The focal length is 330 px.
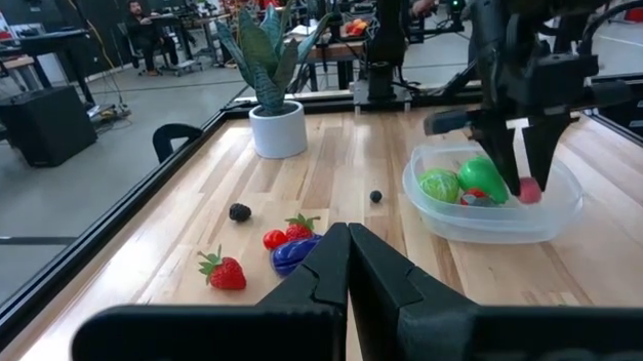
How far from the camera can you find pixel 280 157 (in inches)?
22.62

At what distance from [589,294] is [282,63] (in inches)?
18.50

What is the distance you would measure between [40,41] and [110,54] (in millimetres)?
1035

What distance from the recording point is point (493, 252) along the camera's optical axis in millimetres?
324

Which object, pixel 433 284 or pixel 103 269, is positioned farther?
pixel 103 269

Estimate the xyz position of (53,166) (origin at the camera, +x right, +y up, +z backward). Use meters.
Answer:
(-2.399, 0.125, -2.951)

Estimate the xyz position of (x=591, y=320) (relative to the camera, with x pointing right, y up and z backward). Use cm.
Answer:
(2.9, -1.5, -3.5)

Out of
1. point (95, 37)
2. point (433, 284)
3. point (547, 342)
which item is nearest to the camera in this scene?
point (547, 342)

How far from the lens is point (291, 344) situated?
35 millimetres

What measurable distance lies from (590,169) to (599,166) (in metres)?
0.016

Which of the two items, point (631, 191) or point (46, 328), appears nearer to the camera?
point (46, 328)

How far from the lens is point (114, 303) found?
1.036ft

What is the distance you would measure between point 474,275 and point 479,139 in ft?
0.457

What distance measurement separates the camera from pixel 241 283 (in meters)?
0.315

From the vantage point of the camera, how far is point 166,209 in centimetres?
44.9

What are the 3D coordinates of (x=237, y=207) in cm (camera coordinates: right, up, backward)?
(-10.2, -3.3, -40.2)

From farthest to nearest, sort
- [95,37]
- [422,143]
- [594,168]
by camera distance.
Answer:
[95,37]
[422,143]
[594,168]

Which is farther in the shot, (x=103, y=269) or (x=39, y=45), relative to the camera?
(x=39, y=45)

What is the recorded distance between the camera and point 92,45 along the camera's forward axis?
4023 millimetres

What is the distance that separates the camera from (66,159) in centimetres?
308.7

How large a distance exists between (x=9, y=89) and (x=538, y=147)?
4.653 m

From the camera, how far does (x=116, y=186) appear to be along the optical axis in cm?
252.1

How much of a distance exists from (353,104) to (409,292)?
0.720 metres
